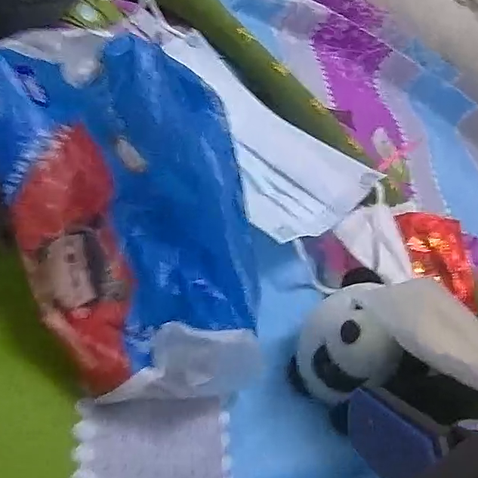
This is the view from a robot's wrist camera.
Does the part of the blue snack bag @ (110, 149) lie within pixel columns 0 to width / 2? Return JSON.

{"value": "yes"}

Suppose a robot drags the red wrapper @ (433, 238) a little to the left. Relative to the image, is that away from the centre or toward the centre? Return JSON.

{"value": "toward the centre"}

